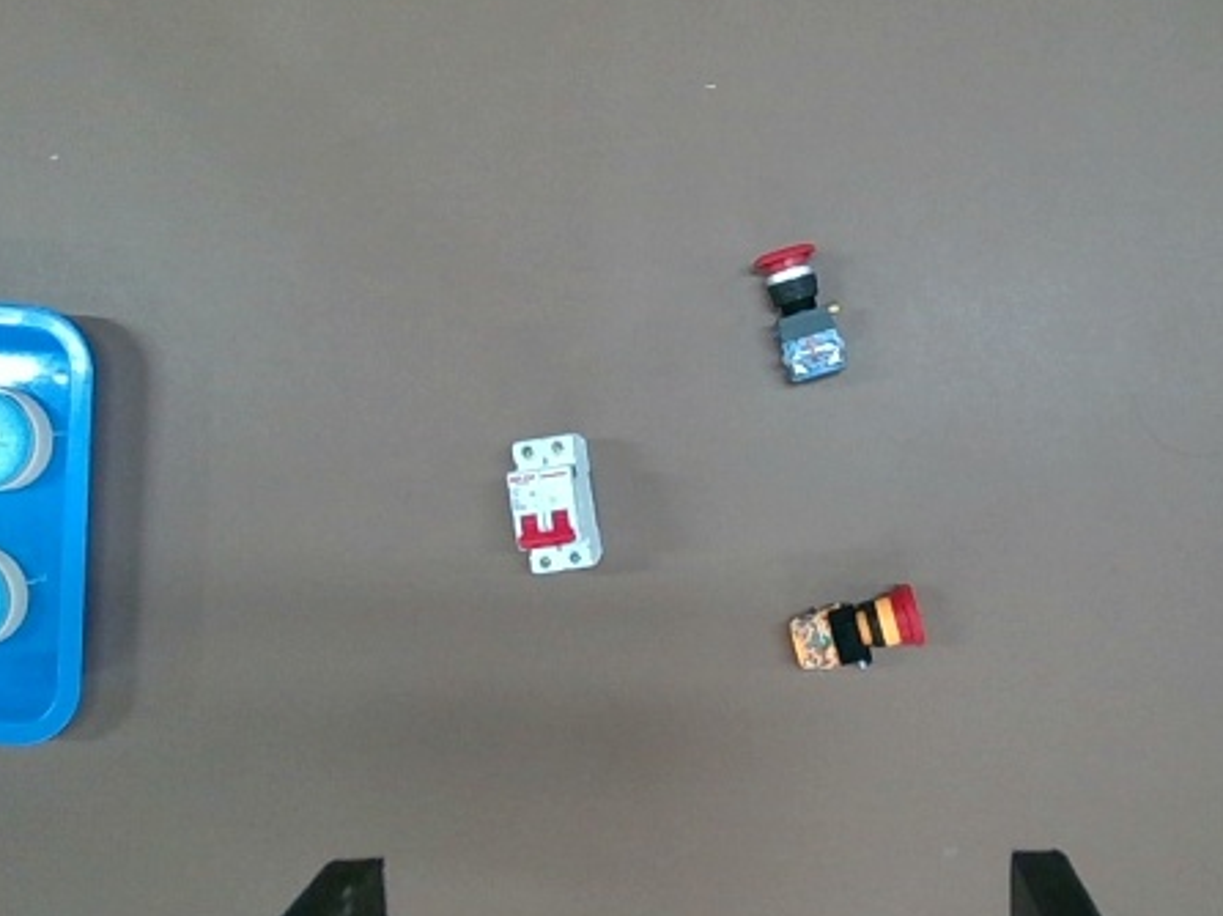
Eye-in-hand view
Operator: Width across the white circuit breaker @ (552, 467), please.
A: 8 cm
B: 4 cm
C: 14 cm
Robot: B
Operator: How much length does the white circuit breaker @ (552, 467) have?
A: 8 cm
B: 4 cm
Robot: A
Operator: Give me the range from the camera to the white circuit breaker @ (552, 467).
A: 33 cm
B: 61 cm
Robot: B
